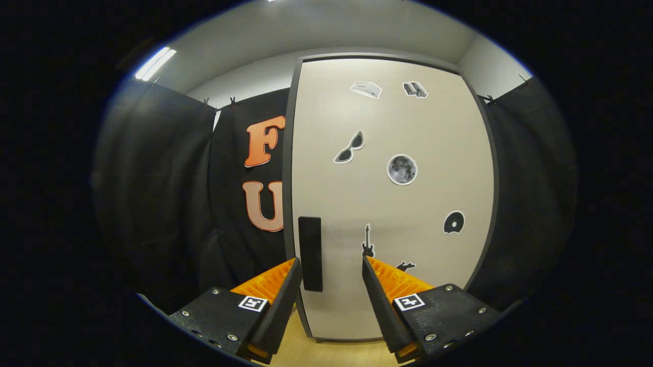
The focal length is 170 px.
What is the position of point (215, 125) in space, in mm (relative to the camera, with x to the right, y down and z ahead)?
(-822, -527, 895)

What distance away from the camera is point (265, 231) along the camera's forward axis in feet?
2.587

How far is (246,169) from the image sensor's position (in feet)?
2.697

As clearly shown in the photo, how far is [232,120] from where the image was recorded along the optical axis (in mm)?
866

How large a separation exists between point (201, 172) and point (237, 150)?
30.7 cm

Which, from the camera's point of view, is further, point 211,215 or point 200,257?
point 211,215

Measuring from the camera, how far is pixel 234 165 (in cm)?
83.6

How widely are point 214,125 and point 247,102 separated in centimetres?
31.5

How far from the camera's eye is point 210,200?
849 millimetres

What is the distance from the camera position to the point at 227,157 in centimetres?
84.9

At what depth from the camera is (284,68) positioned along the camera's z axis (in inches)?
33.94

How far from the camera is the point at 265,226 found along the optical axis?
78.9 centimetres

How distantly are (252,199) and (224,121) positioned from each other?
2.208 ft

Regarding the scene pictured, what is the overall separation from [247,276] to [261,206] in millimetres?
535

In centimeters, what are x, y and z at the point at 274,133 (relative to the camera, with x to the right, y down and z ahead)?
(-29.4, -34.4, 80.0)

